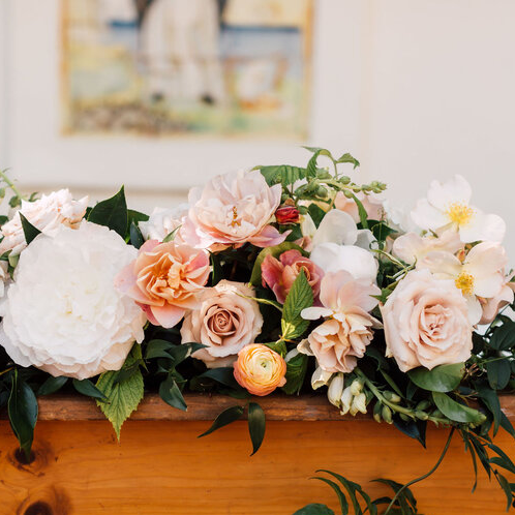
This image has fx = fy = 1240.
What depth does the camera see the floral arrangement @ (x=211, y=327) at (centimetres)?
Approx. 114.3 centimetres.
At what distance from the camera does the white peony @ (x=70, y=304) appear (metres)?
Approx. 1.111 metres.
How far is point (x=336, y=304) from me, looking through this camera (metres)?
Approx. 1.118 metres.
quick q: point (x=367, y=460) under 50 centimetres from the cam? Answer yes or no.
No.
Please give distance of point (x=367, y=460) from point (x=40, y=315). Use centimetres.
Approx. 34.0 centimetres.
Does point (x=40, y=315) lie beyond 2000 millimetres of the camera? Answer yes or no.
No.
